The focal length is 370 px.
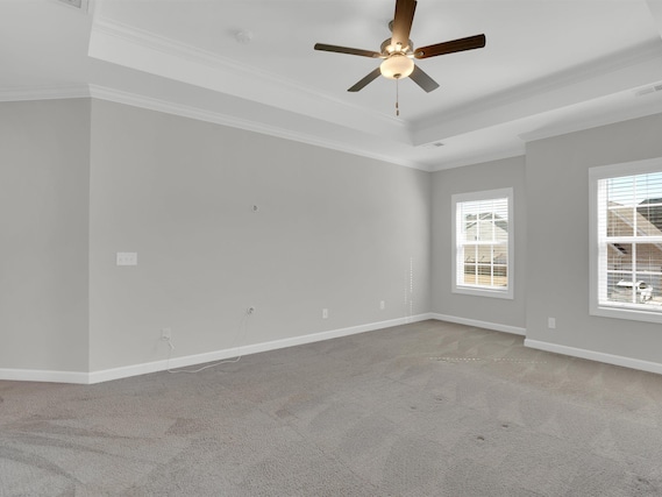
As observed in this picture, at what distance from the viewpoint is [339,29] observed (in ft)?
9.99

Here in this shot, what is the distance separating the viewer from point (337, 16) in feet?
9.44

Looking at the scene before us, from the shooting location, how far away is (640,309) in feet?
12.8

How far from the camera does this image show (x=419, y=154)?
5.79 meters

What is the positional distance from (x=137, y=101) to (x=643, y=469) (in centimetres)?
497

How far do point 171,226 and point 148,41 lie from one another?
68.1 inches

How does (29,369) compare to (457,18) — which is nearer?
(457,18)

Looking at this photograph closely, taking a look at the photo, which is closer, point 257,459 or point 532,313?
point 257,459

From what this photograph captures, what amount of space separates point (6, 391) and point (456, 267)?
19.3ft

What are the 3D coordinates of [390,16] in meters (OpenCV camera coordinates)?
(0.46, -1.79, 2.86)

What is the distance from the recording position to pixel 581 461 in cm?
221

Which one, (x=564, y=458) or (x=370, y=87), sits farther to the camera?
(x=370, y=87)

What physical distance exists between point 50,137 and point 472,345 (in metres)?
5.28

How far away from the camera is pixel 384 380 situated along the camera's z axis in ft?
11.9

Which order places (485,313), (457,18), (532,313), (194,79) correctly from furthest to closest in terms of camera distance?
1. (485,313)
2. (532,313)
3. (194,79)
4. (457,18)

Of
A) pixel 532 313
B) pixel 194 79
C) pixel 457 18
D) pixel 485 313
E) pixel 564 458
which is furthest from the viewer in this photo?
pixel 485 313

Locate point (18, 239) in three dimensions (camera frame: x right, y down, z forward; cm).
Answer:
(-297, -9, 366)

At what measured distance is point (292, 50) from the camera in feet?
11.0

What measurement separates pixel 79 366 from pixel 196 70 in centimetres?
298

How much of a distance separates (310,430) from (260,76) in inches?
130

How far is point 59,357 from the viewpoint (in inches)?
143

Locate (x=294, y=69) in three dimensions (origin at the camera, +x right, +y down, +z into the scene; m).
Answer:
(-0.35, -1.78, 3.70)

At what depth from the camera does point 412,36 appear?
10.2ft
